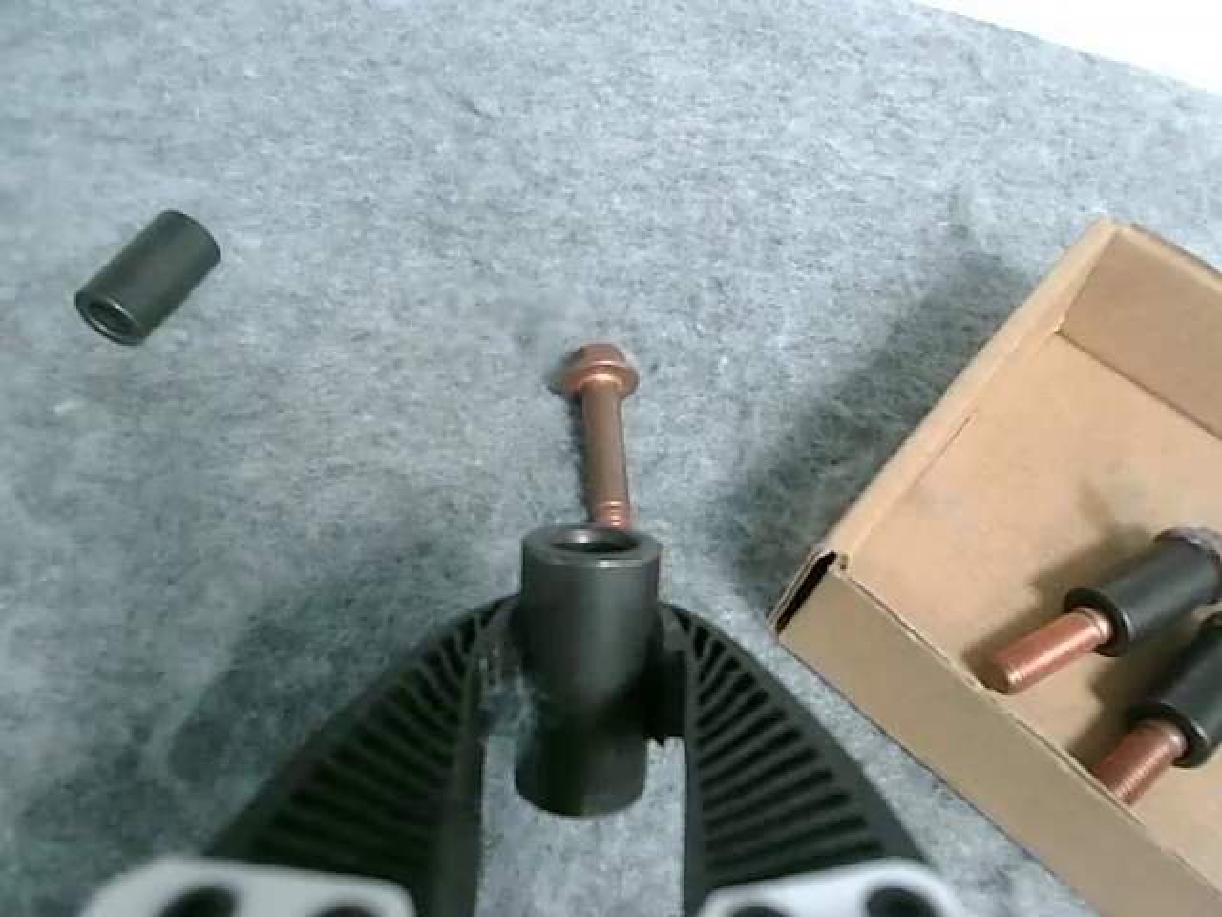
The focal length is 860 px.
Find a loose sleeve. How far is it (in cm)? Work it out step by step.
Pixel: (146, 277)
Edges: (96, 330), (201, 225)
Size in the image = √((201 - 96)² + (330 - 225)²) = 148 px
Real size ≈ 3.7 cm
Depth = focal length · real size / size in the image = 860 · 3.7 / 148 = 21.5 cm
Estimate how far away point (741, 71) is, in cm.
32.5
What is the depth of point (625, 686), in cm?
11.6
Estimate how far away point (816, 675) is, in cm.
19.1
